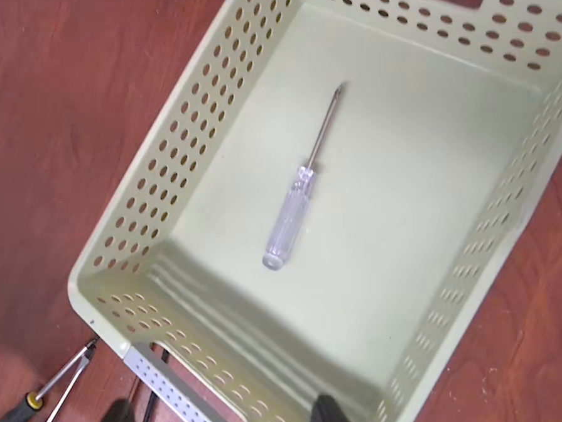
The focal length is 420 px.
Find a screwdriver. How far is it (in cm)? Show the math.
Pixel: (281, 244)
Edges: (271, 269), (339, 85)
Size in the image = sqrt((339 - 271)^2 + (269 - 85)^2) = 196 px
Actual size: about 14.4 cm
Depth = focal length * actual size / size in the image = 420 * 14.4 / 196 = 30.9 cm
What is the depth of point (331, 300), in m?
0.306
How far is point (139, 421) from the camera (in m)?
0.338
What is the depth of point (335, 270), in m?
0.309
